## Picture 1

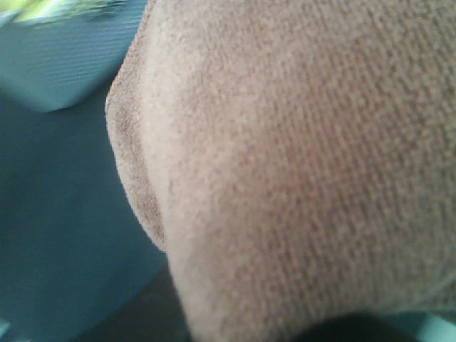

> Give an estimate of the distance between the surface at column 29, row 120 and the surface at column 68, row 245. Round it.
approx. 8 inches
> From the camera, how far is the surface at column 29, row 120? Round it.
approx. 21 inches
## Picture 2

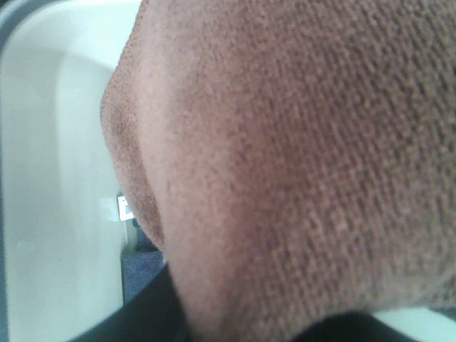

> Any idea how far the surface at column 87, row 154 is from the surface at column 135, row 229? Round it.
approx. 4 inches
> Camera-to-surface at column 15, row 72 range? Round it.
approx. 9 inches
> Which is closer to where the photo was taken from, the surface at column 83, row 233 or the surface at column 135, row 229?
the surface at column 83, row 233
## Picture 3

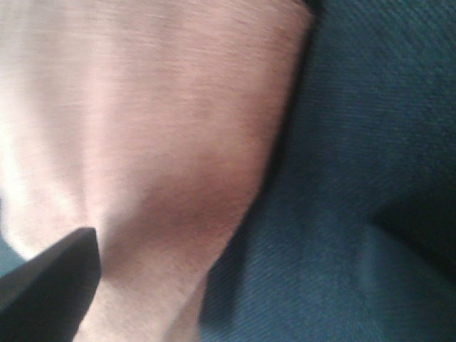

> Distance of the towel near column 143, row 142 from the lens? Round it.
approx. 5 inches
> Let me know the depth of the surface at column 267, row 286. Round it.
approx. 5 inches
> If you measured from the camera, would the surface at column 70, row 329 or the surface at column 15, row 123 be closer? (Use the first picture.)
the surface at column 70, row 329
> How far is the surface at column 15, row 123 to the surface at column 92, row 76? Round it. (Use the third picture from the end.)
approx. 5 inches
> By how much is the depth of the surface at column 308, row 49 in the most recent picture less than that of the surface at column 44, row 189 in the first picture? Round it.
16 inches
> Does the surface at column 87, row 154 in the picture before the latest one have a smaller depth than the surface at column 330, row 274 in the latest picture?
no
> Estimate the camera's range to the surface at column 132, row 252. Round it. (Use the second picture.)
approx. 14 inches
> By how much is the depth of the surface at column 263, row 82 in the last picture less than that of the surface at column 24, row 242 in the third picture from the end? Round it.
15 inches
